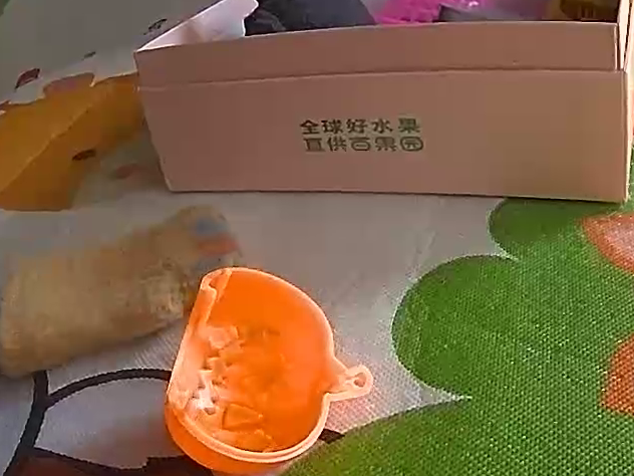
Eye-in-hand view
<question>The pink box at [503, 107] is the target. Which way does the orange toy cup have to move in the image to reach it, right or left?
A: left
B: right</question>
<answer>B</answer>
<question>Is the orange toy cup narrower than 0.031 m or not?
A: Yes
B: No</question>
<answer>B</answer>
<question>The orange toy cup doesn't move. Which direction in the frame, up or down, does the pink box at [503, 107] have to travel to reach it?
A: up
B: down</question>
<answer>B</answer>
